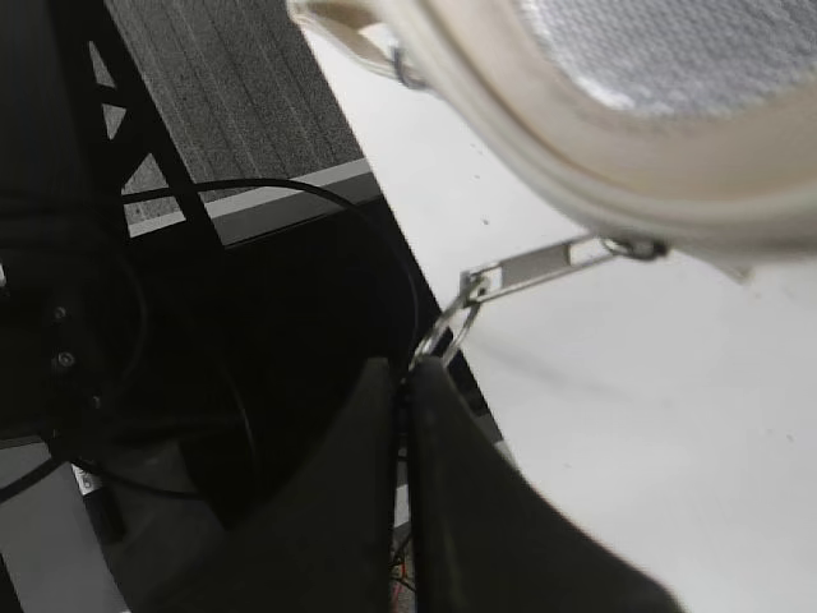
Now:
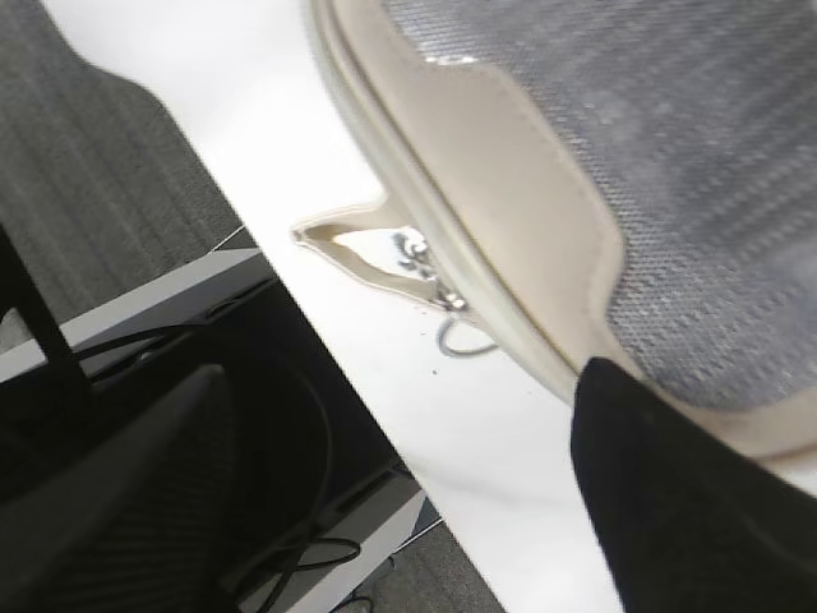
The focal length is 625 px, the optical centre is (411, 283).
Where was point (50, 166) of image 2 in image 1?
[249, 75]
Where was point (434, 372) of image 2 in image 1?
[485, 221]
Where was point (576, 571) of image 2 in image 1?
[616, 460]
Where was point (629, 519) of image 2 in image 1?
on the gripper
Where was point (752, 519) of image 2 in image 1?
on the gripper
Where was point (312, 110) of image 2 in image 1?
out of view
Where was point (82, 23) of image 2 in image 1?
out of view
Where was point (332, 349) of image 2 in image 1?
[391, 185]
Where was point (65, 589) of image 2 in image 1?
on the gripper
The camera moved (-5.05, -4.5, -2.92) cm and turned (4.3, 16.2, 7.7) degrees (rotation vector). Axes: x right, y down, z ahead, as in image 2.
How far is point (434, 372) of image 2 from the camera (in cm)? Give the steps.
Same point in image 1: (485, 221)
Lens distortion: small
Without the rotation = (485, 221) rotated by (-4.3, -16.2, -7.7) degrees = (302, 271)
Parallax in x = 302 - 434 = -132 px
Pixels from centre = 302 - 411 = -109 px
Depth = (focal length · move right - pixels from centre · move ahead) / parallax = (625 · (-5.05) - (-109) · (-2.92)) / (-132) = (-3156.25 - 318.28) / (-132) = -3474.53 / (-132) = 26.3 cm
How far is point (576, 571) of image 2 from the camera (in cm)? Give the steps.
Same point in image 1: (616, 460)
Lens distortion: small
Without the rotation = (616, 460) rotated by (-4.3, -16.2, -7.7) degrees = (459, 484)
Parallax in x = 459 - 576 = -117 px
Pixels from centre = 459 - 411 = 48 px
Depth = (focal length · move right - pixels from centre · move ahead) / parallax = (625 · (-5.05) - 48 · (-2.92)) / (-117) = (-3156.25 - (-140.16)) / (-117) = -3016.09 / (-117) = 25.8 cm
